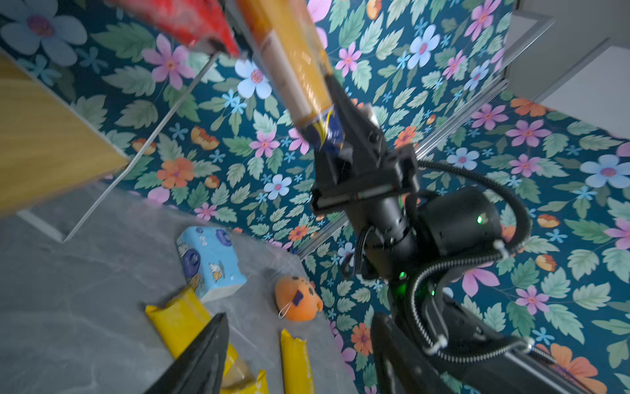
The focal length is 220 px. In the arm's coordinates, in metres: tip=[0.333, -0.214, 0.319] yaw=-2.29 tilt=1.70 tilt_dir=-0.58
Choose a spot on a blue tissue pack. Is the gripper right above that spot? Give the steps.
Blue tissue pack: at (208, 259)
Going straight down, the gripper lands: below the image
Offset right in the image ≈ -0.013 m
Offset up in the image ≈ 0.310 m
Image right, in the arm's axes = (cos(yaw), sin(yaw)) = (cos(-2.29), sin(-2.29)) = (-0.659, -0.752)
Image up, in the arm's axes = (-sin(yaw), cos(yaw)) = (0.752, -0.659)
Move = offset right · image right + offset up · image up = -0.013 · (-0.659, -0.752) + 0.310 · (0.752, -0.659) = (0.242, -0.195) m
Target = tip + move = (0.333, -0.214) + (0.242, -0.195) = (0.575, -0.409) m
Distance to move = √(0.242² + (-0.195)²) = 0.311 m
Lined up (within 0.02 m)? 0.311 ≥ 0.02, so no
